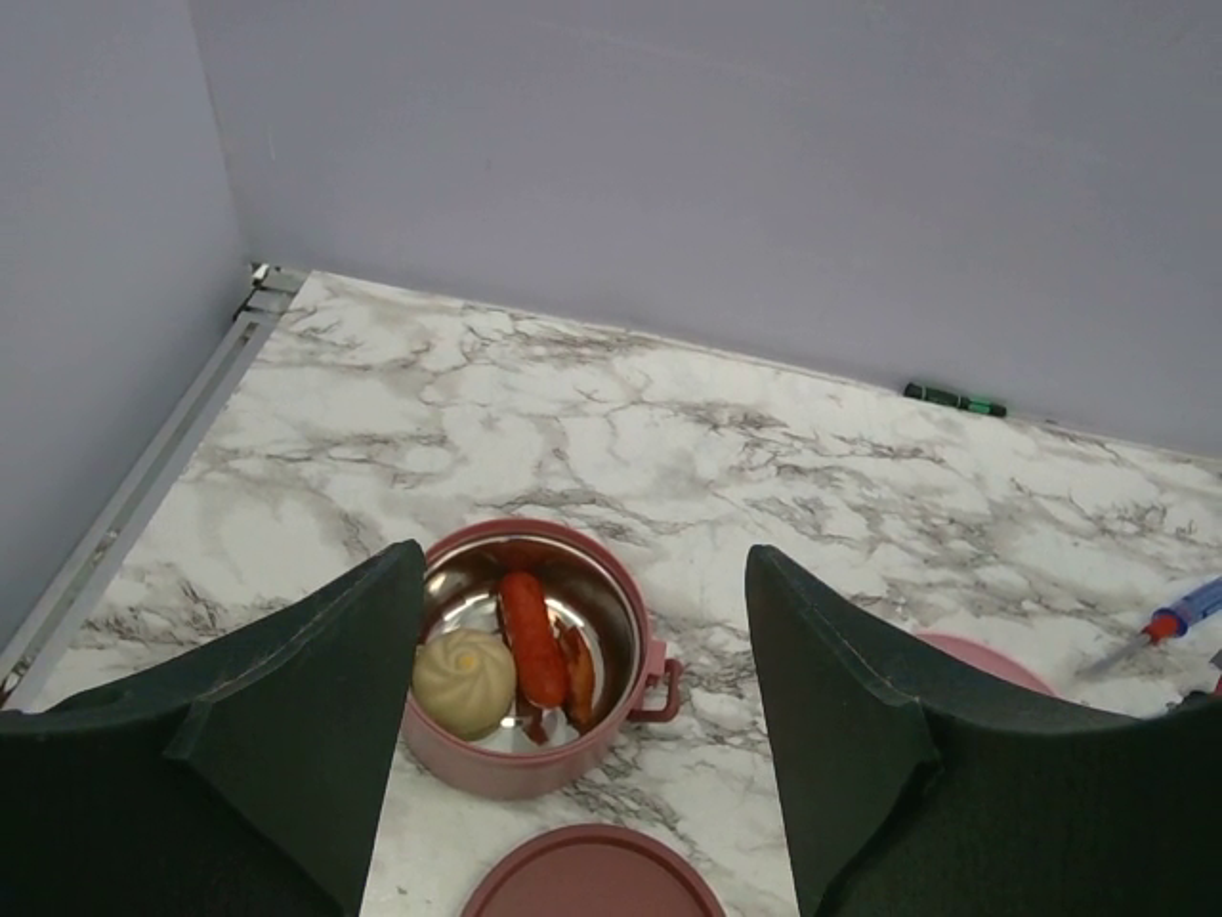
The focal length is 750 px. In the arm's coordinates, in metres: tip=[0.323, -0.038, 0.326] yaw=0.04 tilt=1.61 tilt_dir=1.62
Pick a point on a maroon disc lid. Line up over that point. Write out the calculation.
Maroon disc lid: pixel (592, 870)
Going straight down, the gripper lands at: (485, 913)
Error right in the image ≈ 0.053 m
Error up in the image ≈ 0.021 m
Image right, in the arm's axes = (cos(yaw), sin(yaw)) = (cos(0.04), sin(0.04)) = (0.999, 0.040)
Image up, in the arm's axes = (-sin(yaw), cos(yaw)) = (-0.040, 0.999)
Move = error right × image right + error up × image up = 0.053 × (0.999, 0.040) + 0.021 × (-0.040, 0.999) = (0.052, 0.023) m
Target = tip + move = (0.323, -0.038) + (0.052, 0.023) = (0.375, -0.015) m
Length of the move = √(0.052² + 0.023²) = 0.057 m
Lined up to begin with (within 0.02 m)? 0.057 ≥ 0.02, so no
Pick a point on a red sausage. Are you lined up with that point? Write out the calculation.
Red sausage: pixel (524, 610)
Going straight down, the gripper lands at: (485, 913)
Error right in the image ≈ 0.003 m
Error up in the image ≈ 0.156 m
Image right, in the arm's axes = (cos(yaw), sin(yaw)) = (cos(0.04), sin(0.04)) = (0.999, 0.040)
Image up, in the arm's axes = (-sin(yaw), cos(yaw)) = (-0.040, 0.999)
Move = error right × image right + error up × image up = 0.003 × (0.999, 0.040) + 0.156 × (-0.040, 0.999) = (-0.003, 0.156) m
Target = tip + move = (0.323, -0.038) + (-0.003, 0.156) = (0.320, 0.118) m
Length of the move = √((-0.003)² + 0.156²) = 0.156 m
Lined up (within 0.02 m)? 0.156 ≥ 0.02, so no
